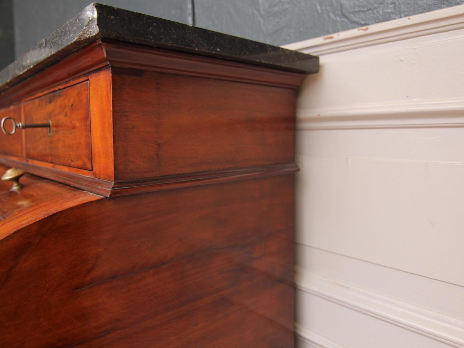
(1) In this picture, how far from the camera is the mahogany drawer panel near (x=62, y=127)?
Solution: The distance between the lens and the mahogany drawer panel near (x=62, y=127) is 0.548 m.
